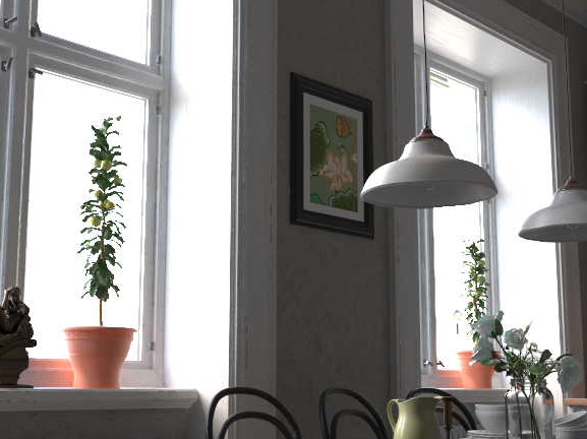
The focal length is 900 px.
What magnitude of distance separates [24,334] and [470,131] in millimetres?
10205

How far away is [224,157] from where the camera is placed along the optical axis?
334 cm

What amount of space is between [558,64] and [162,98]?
2.75 metres

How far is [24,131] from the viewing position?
10.2 ft

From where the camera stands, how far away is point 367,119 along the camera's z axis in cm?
394

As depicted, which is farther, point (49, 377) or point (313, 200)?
point (313, 200)

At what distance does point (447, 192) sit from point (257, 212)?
866 mm

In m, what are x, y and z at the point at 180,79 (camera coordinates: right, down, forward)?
(-0.45, -0.56, 3.58)

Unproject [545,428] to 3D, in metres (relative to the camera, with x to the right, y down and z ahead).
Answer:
(0.69, 0.57, 2.50)

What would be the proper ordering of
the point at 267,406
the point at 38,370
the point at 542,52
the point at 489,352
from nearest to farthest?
1. the point at 489,352
2. the point at 38,370
3. the point at 267,406
4. the point at 542,52

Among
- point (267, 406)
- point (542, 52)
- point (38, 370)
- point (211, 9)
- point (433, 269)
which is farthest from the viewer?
point (542, 52)

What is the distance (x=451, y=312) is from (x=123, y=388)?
29.1 feet

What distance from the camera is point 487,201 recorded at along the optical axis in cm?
540

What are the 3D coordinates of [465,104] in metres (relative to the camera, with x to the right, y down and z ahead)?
(2.32, -1.56, 12.36)

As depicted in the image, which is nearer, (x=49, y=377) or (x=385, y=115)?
(x=49, y=377)

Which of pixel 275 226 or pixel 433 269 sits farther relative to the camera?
pixel 433 269

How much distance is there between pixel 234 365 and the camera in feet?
10.5

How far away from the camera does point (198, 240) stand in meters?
3.38

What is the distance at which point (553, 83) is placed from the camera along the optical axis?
531 cm

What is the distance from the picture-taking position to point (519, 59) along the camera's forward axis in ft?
17.2

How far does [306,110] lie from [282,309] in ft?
2.70

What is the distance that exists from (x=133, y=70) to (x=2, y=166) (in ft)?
2.32

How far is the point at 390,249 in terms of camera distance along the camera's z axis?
3964mm
